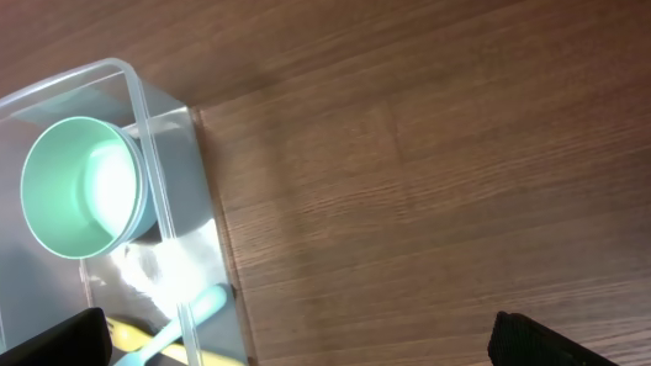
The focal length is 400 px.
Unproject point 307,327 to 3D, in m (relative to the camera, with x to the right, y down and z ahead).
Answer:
(-0.016, 0.124, 0.343)

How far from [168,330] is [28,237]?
152mm

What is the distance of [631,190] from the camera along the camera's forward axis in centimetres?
29.7

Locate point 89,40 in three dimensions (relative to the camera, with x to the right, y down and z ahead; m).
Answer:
(-0.249, -0.151, 0.409)

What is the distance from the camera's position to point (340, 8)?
35.2cm

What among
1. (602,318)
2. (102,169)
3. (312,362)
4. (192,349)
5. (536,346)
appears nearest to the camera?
(536,346)

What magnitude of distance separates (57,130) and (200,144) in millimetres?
119

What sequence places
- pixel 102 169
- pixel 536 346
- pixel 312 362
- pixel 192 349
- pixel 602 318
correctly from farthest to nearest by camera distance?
pixel 102 169 > pixel 312 362 > pixel 602 318 > pixel 192 349 > pixel 536 346

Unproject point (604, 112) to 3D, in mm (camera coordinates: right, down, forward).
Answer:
(208, -52, 303)

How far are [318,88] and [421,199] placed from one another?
0.130 m

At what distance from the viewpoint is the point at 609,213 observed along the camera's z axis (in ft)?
0.981

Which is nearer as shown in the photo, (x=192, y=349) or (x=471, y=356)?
(x=192, y=349)

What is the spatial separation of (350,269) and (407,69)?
174 millimetres

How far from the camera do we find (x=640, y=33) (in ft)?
0.989

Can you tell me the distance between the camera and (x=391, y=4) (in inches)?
13.49

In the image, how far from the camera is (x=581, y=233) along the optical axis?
302 millimetres

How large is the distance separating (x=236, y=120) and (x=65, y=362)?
30.9 cm

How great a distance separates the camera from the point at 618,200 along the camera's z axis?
0.298m

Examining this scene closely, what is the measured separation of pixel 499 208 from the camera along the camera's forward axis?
1.035 ft

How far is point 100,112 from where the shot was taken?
1.131 ft

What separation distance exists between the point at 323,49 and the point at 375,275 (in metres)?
0.200

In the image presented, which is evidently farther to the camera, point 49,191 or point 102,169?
point 102,169

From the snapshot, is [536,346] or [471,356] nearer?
[536,346]
